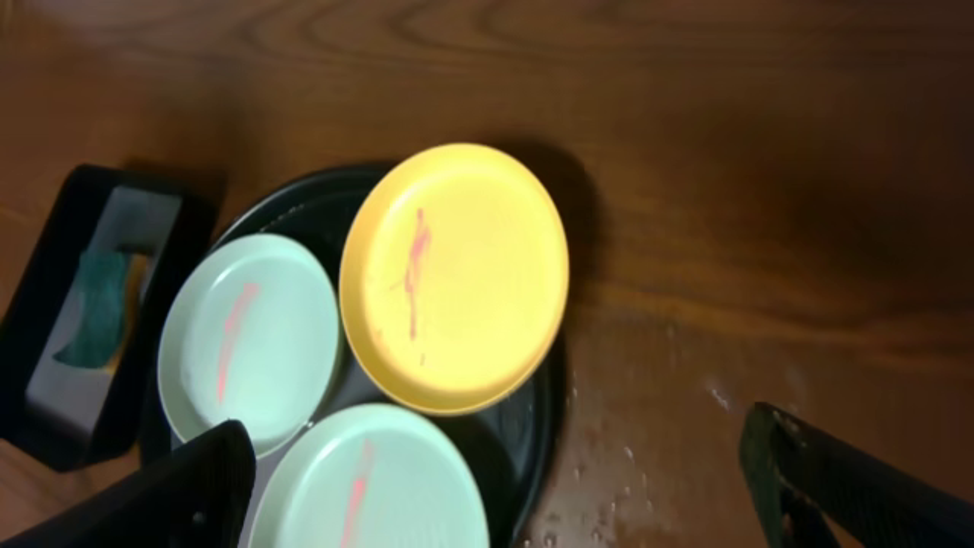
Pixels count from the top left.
Side of the gripper the round tray at x=502, y=436 is on (as seen in the image): right
Best lateral move for the gripper to line up with the yellow plate at x=454, y=258: left.
The vertical direction in the picture that takes the yellow plate at x=454, y=258 to the round tray at x=502, y=436 is down.
Considering only the image's vertical axis, the way the pale mint-green round plate at x=370, y=487 lies from the yellow plate at x=454, y=258 is down.
From the pale mint-green round plate at x=370, y=487, the jaws are off to the right as seen in the photo.
